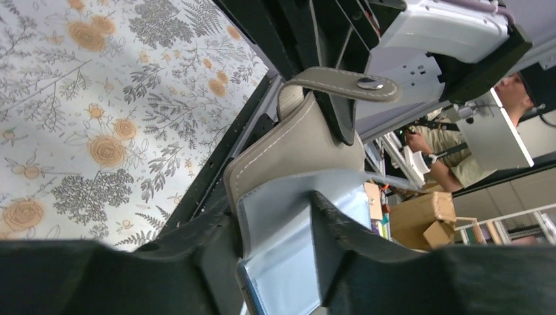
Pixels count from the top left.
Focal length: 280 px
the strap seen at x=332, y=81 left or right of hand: right
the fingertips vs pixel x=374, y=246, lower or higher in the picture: higher
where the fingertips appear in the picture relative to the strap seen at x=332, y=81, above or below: below
